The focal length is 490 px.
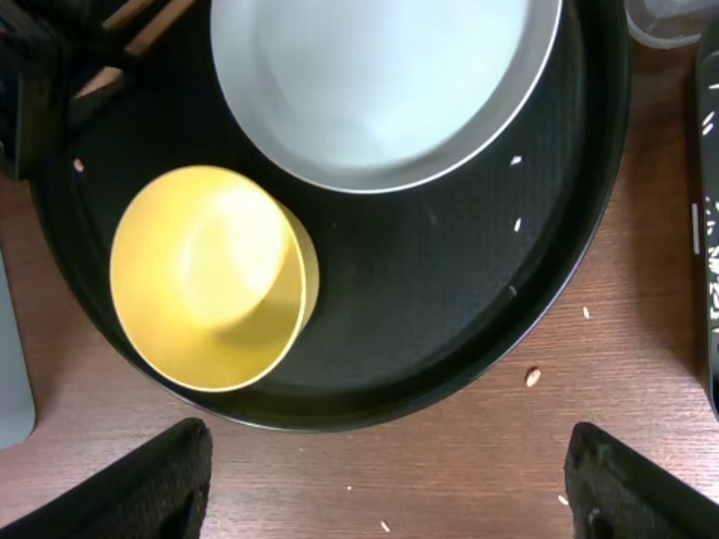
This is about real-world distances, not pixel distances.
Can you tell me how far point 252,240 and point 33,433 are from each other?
249mm

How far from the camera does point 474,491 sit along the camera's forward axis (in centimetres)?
27.6

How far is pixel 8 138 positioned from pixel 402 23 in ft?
0.67

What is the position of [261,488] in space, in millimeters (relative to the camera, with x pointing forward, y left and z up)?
(322, 64, -144)

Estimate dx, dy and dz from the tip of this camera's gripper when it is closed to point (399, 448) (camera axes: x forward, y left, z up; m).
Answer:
(0.194, -0.019, -0.072)

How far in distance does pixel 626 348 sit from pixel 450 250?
104mm

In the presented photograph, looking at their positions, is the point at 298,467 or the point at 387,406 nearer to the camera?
the point at 387,406

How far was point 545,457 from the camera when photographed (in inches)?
10.30

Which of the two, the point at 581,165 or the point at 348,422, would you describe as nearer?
the point at 581,165

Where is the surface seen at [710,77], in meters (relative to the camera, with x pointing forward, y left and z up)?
(0.219, -0.166, 0.091)

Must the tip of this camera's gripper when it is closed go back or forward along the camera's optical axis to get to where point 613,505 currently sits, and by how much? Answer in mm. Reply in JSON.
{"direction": "back", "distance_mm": 21}

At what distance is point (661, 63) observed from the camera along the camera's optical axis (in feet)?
0.74

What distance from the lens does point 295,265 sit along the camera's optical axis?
0.959ft

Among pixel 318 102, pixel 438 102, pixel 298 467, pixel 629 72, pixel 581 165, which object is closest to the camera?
pixel 629 72

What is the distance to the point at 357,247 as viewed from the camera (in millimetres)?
283

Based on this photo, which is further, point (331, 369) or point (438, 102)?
point (331, 369)

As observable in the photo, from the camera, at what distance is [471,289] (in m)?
0.26

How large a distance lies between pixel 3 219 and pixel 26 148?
0.566 feet

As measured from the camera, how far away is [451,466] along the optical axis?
0.28 m

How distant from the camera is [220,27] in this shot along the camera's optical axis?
0.909 ft

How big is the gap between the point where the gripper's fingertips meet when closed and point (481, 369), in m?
0.17

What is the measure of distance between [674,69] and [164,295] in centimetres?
30.2

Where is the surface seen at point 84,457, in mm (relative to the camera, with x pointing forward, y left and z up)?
(370, 203, -140)

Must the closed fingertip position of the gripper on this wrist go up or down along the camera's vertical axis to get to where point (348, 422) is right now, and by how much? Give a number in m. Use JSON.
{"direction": "down", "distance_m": 0.055}

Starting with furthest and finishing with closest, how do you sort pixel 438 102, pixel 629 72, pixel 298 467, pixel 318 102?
pixel 298 467 → pixel 318 102 → pixel 438 102 → pixel 629 72

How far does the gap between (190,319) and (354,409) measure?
0.373 ft

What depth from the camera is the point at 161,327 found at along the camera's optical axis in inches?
11.44
